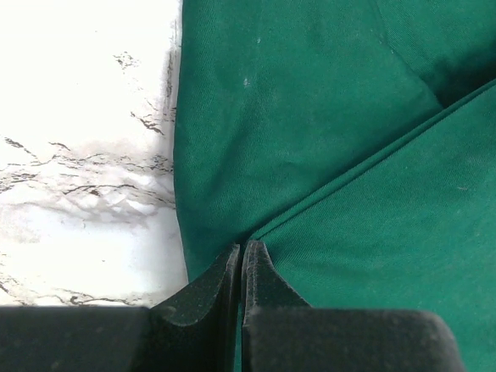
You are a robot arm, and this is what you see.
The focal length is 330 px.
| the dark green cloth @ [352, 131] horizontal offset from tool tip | right: 6 cm |
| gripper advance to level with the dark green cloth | 8 cm |
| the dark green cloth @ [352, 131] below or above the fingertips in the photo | above |
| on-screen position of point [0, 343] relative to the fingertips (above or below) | below |
